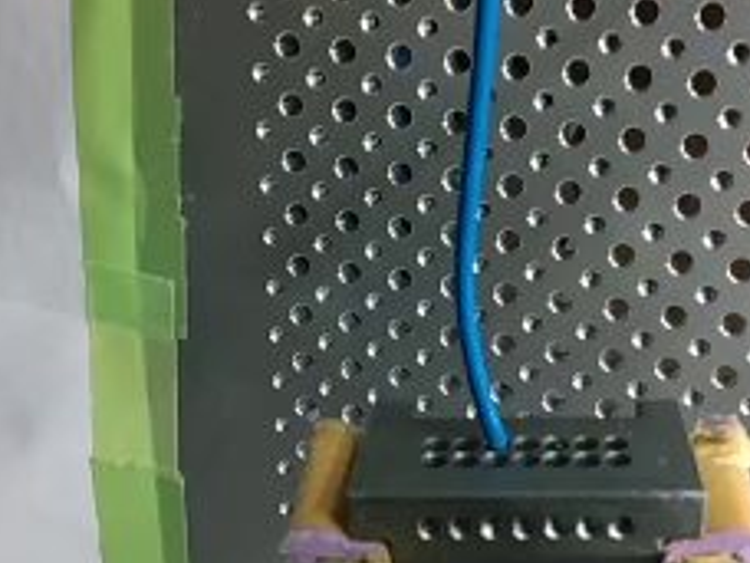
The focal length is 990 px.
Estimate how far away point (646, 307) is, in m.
0.339
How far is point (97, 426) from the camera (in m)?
0.418
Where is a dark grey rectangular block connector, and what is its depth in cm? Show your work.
Pixel: (574, 502)
Endpoints: (350, 485), (702, 485)
Size in the image = 702 - 350 = 352 px
Actual size ≈ 3.9 cm
Depth = focal length · actual size / size in the image = 990 · 3.9 / 352 = 11.0 cm
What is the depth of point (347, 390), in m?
0.381
